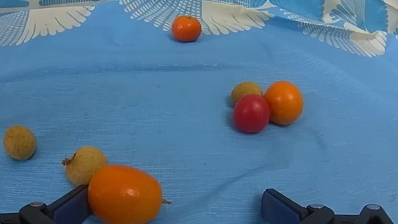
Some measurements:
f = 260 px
Input: How wide does the hand have to open to take the red cherry tomato at x=250, y=113?
Output: Around 1.2 in across.
Input: Is it the mandarin at x=186, y=29 or the orange kumquat at x=126, y=196 that's farther from the camera?
Output: It's the mandarin.
Input: Could you estimate how far the longan at x=245, y=91 is from the camera?
Output: 8.5 in, roughly.
Input: So how far away from us is the red cherry tomato at x=250, y=113 in this picture?
Output: About 7.7 in.
